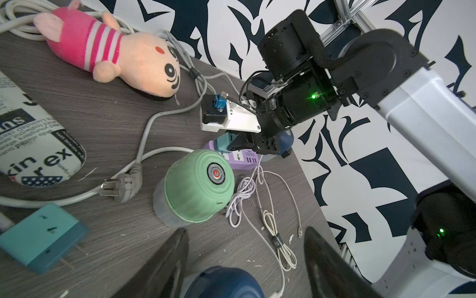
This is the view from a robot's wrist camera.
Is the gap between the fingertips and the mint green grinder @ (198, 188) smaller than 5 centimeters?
Nope

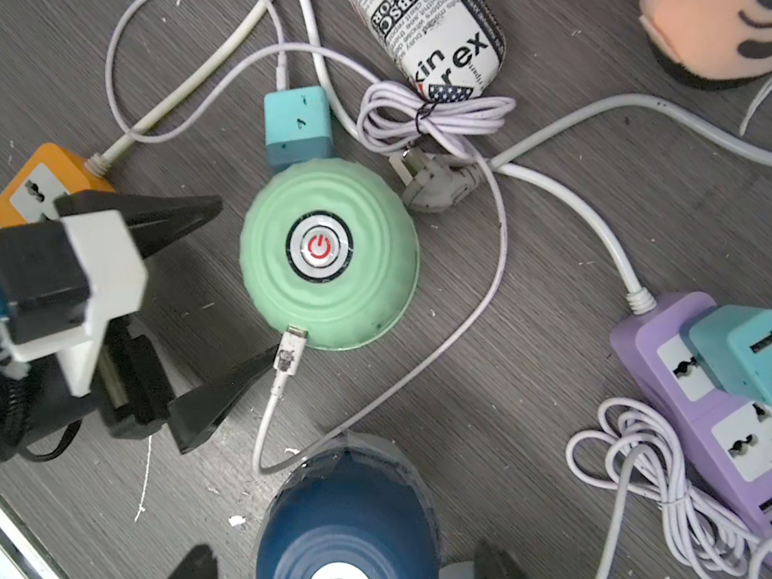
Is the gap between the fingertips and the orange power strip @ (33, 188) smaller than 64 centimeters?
Yep

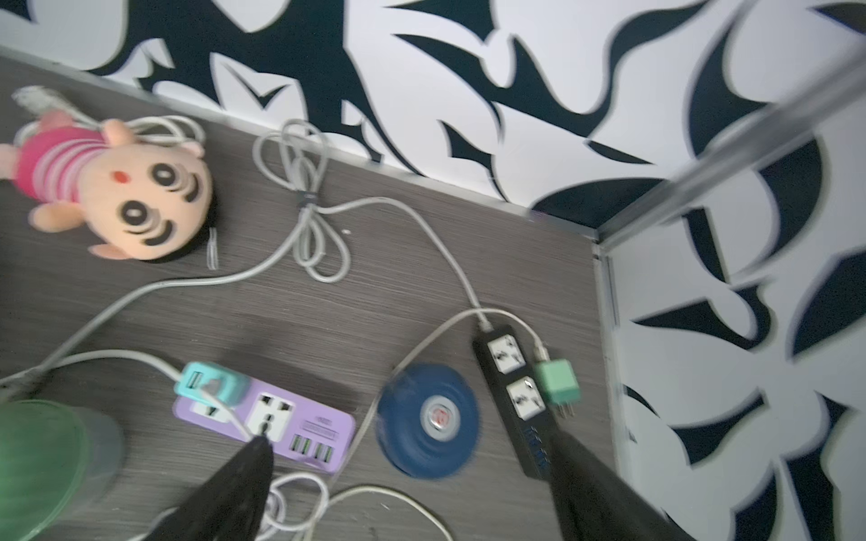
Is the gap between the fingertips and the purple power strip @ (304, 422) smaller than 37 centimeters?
Yep

